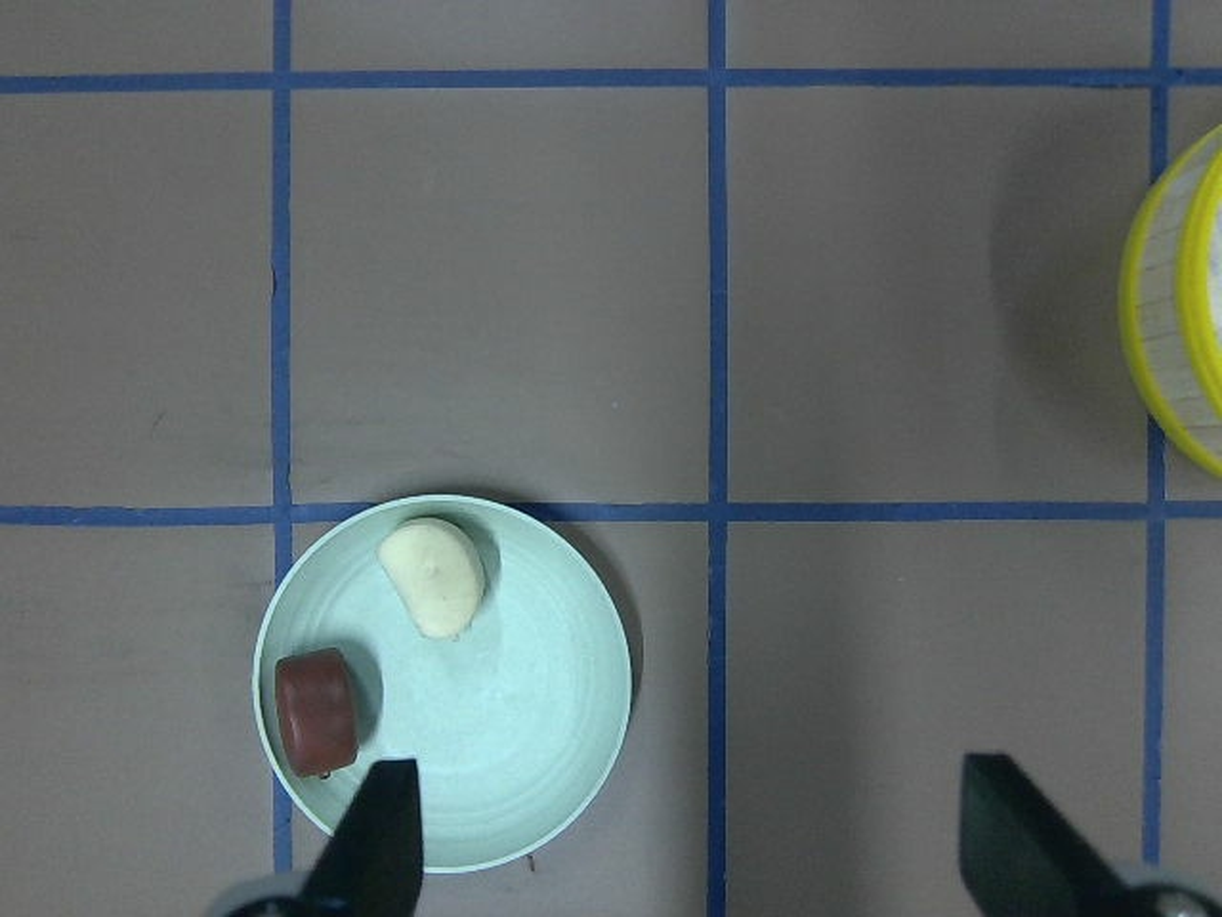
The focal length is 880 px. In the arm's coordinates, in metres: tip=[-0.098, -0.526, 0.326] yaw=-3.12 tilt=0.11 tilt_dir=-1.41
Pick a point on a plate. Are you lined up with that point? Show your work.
Plate: at (510, 707)
Going straight down, the gripper lands at: (648, 566)
Offset right in the image ~ -0.078 m
Offset up in the image ~ -0.076 m
Image right, in the arm's axes = (cos(yaw), sin(yaw)) = (cos(-3.12), sin(-3.12)) = (-1.000, -0.022)
Image up, in the arm's axes = (-sin(yaw), cos(yaw)) = (0.022, -1.000)
Move = offset right * image right + offset up * image up = -0.078 * (-1.000, -0.022) + (-0.076) * (0.022, -1.000) = (0.076, 0.078) m
New position = tip + move = (-0.098, -0.526) + (0.076, 0.078) = (-0.022, -0.448) m
Length of the move = sqrt(0.076**2 + 0.078**2) = 0.109 m
Lined up (within 0.02 m)? 0.109 >= 0.02, so no
